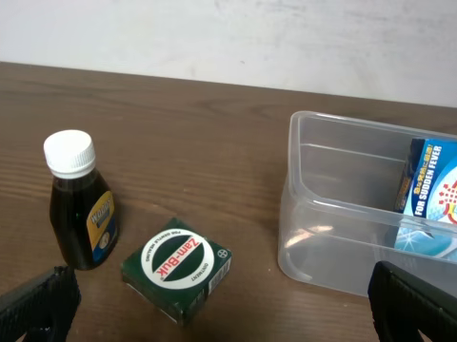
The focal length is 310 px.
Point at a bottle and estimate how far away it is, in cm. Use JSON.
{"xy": [82, 204], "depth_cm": 21.5}
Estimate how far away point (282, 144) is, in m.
0.43
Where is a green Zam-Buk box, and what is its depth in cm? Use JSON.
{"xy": [174, 270], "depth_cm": 23.1}
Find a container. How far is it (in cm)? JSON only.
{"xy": [340, 223], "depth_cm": 20.1}
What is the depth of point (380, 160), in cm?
30.8
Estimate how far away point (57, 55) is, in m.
0.57
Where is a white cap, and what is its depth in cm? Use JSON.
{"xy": [67, 146], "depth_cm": 20.0}
